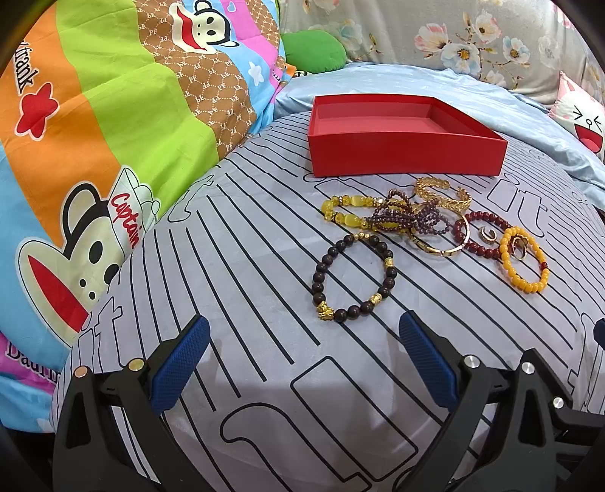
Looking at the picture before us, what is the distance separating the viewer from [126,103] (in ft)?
0.653

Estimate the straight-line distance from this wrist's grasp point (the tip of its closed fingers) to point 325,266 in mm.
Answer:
39

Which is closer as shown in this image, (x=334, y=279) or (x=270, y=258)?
(x=334, y=279)

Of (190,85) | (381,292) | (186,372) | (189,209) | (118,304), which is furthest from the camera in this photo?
(190,85)

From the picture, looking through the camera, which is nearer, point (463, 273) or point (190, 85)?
point (463, 273)

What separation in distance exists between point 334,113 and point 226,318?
15.88 inches

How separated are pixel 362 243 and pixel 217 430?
16.1cm

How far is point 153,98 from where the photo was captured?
0.233 m

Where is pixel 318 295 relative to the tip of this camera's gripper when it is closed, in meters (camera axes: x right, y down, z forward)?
(0.010, -0.004, 0.012)

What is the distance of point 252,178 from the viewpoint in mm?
266

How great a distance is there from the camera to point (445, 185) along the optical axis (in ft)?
0.669

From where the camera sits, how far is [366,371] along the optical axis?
10.9 centimetres

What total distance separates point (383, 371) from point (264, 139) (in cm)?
36.1

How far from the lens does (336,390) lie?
105mm

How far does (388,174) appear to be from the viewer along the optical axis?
0.761ft

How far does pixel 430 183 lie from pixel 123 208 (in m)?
0.358

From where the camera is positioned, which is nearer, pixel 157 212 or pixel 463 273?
pixel 463 273

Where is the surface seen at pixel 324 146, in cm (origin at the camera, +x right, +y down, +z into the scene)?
(2.2, -9.9, 21.5)

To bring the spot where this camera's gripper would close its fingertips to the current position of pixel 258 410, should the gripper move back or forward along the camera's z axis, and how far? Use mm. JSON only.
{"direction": "back", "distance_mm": 29}

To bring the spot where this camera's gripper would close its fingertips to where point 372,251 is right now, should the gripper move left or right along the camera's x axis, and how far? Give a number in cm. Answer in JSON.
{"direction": "right", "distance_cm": 5.2}

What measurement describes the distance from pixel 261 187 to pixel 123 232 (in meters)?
0.180

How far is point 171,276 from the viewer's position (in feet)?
0.582

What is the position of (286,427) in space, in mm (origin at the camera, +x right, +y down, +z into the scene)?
(-8, 93, 94)

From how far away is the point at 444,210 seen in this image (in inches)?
7.20

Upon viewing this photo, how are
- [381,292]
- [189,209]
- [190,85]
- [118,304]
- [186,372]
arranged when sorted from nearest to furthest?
[186,372] → [381,292] → [118,304] → [189,209] → [190,85]

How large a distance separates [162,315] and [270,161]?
0.733ft

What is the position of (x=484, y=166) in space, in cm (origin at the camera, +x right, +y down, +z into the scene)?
(21.5, -9.4, 20.1)
